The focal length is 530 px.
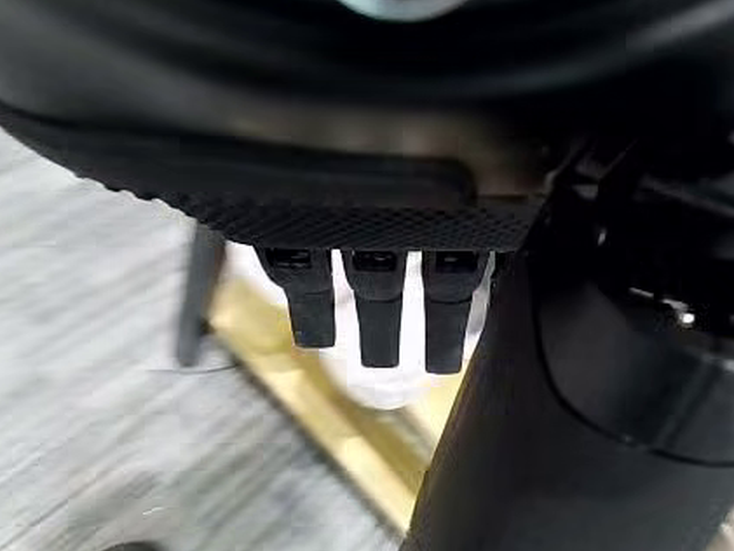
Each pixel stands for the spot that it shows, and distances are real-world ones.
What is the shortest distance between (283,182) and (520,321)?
0.106 ft

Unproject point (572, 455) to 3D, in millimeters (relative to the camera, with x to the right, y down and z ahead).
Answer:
(24, 21, 56)

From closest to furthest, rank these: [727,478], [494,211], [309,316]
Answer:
[727,478]
[494,211]
[309,316]

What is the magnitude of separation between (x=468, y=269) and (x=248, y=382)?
1.807ft

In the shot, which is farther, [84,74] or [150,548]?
[150,548]

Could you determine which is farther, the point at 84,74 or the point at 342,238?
the point at 342,238

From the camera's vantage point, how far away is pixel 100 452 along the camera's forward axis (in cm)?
56.2

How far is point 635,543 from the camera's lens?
0.058 meters

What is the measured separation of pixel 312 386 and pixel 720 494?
0.515m

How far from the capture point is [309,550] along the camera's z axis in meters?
0.575

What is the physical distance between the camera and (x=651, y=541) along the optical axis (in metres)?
0.057

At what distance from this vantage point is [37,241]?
0.634 meters

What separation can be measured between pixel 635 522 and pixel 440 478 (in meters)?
0.028

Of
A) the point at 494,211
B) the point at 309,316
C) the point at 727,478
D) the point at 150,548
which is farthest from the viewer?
the point at 150,548

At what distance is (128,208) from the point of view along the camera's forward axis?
0.677 meters

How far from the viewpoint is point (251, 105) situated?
0.058 meters

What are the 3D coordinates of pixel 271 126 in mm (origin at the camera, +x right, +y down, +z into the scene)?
(-10, -15, 59)

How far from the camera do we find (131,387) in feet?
1.953

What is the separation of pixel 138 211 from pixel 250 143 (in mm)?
669

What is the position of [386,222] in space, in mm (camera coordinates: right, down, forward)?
(3, -8, 82)

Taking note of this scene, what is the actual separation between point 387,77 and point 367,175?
0.041ft

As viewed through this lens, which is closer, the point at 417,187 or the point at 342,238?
the point at 417,187

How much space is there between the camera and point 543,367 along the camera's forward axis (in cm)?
5.7
